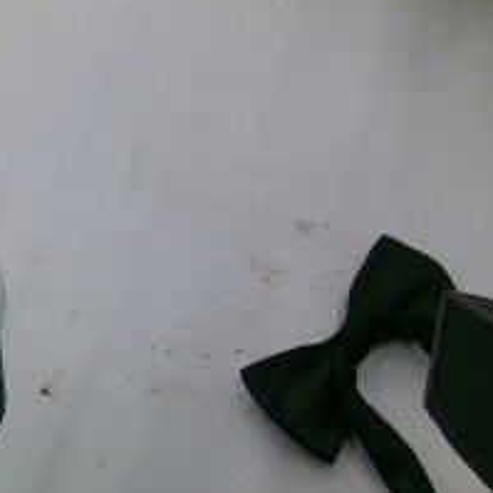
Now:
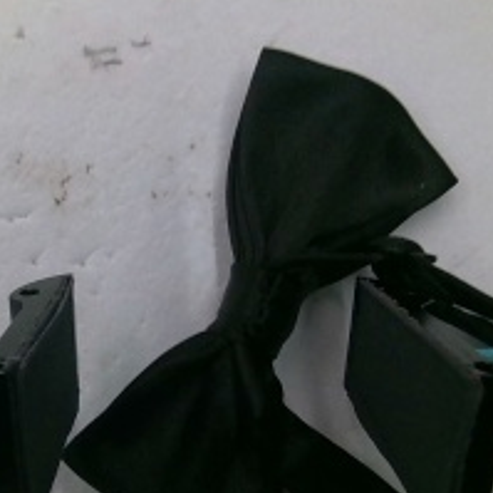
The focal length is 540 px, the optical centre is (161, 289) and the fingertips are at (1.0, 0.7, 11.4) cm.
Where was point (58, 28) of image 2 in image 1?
[286, 211]
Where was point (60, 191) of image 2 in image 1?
[267, 276]
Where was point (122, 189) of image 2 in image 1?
[298, 282]
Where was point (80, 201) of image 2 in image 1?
[276, 282]
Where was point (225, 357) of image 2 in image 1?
[330, 352]
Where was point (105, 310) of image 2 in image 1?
[274, 333]
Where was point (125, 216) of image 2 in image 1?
[297, 294]
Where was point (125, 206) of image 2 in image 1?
[298, 290]
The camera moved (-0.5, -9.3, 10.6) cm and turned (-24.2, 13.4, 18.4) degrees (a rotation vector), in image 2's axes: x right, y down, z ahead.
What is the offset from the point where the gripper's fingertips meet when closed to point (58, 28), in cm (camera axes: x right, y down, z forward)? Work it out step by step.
Same point in image 1: (286, 211)
Lens distortion: small
Without the rotation = (286, 211) rotated by (24.2, -13.4, -18.4) degrees = (92, -68)
Disparity in y = -68 - 28 = -96 px
Pixels from centre = -68 - 289 = -357 px
Depth = (focal length * move down - pixels from centre * move ahead) / disparity = (540 * (-9.3) - (-357) * 10.6) / (-96) = (-5022 - (-3784.2)) / (-96) = -1237.8 / (-96) = 12.9 cm
Right of the camera = (x - centre x) * depth / focal length = (58 - 161) * 12.9 / 540 = -2.5 cm
Down from the camera = (y - centre y) * depth / focal length = (28 - 289) * 12.9 / 540 = -6.2 cm
From the fingertips = (right, down, depth) - fingertips = (-2.5, -6.2, 12.9) - (1.0, 0.7, 11.4) = (-3.5, -6.9, 1.5) cm
If I closed now, would that point be between the fingertips? no
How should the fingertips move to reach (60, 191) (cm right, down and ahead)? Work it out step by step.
Same point in image 1: (267, 276)
Lens distortion: small
Without the rotation = (267, 276) rotated by (24.2, -13.4, -18.4) degrees = (94, 20)
Disparity in y = 20 - 191 = -171 px
Pixels from centre = 20 - 289 = -269 px
Depth = (focal length * move down - pixels from centre * move ahead) / disparity = (540 * (-9.3) - (-269) * 10.6) / (-171) = (-5022 - (-2851.4)) / (-171) = -2170.6 / (-171) = 12.7 cm
Right of the camera = (x - centre x) * depth / focal length = (60 - 161) * 12.7 / 540 = -2.4 cm
Down from the camera = (y - centre y) * depth / focal length = (191 - 289) * 12.7 / 540 = -2.3 cm
From the fingertips = (right, down, depth) - fingertips = (-2.4, -2.3, 12.7) - (1.0, 0.7, 11.4) = (-3.4, -3.0, 1.3) cm
If I closed now, would that point be between the fingertips? no
